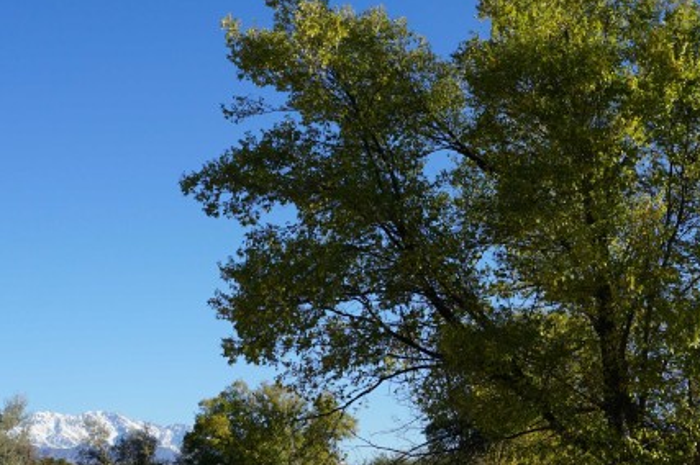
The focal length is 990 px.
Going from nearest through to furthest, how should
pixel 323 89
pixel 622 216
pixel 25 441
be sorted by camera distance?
1. pixel 622 216
2. pixel 323 89
3. pixel 25 441

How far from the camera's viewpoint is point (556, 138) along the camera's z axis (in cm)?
1566

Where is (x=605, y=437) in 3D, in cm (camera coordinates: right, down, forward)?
(390, 314, 1483)

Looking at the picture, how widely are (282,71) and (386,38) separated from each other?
2.05 meters

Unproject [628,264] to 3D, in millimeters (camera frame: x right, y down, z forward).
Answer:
(4293, 500, 14816)

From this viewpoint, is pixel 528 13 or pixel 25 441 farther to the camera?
pixel 25 441

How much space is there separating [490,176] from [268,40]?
489cm

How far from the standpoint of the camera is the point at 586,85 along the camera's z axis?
15.5 metres

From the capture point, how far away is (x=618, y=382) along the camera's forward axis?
16.3 metres

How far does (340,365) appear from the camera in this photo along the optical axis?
17669 millimetres

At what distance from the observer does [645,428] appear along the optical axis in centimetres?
1576

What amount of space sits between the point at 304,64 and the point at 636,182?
6.53 m

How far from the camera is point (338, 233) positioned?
17.4 metres

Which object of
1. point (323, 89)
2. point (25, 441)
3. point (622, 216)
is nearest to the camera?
point (622, 216)

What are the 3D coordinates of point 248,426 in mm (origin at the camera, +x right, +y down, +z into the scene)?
(-1778, 3541, 18937)

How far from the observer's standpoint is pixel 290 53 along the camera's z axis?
1854cm

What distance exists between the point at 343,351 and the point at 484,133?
179 inches

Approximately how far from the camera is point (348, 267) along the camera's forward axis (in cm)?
1742

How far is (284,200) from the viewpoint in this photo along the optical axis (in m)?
18.2

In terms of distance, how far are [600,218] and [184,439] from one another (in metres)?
58.5

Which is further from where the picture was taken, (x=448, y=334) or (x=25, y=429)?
(x=25, y=429)

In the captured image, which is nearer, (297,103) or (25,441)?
(297,103)

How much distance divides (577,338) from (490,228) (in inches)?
93.2
